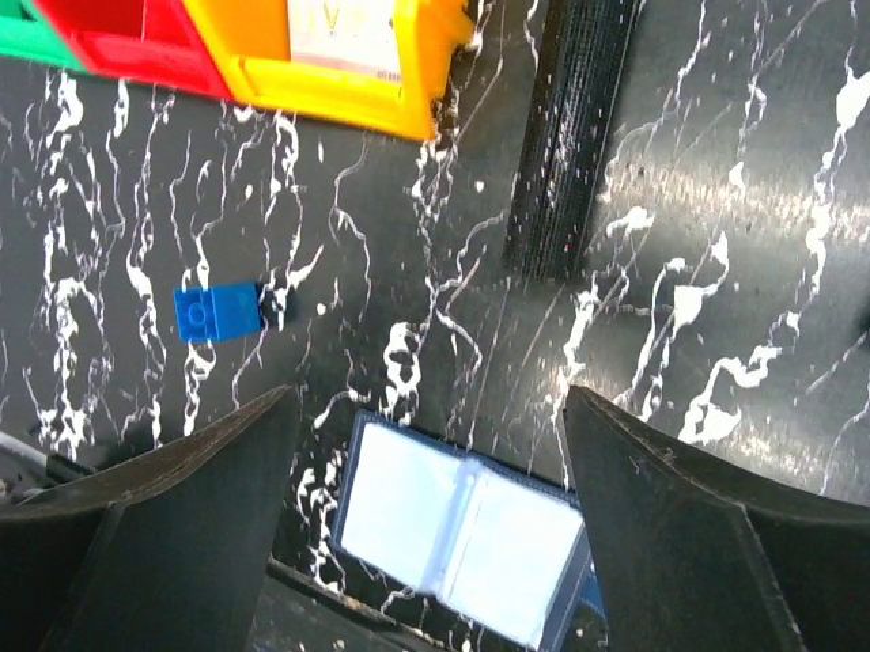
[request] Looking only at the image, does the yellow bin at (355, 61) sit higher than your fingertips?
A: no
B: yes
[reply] B: yes
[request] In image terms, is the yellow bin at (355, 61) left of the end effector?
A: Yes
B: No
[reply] A: Yes
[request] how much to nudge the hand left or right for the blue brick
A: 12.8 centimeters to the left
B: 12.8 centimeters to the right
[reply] A: 12.8 centimeters to the left
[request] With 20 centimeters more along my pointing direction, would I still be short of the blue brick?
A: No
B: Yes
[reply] A: No
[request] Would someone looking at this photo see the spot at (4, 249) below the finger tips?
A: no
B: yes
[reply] A: no
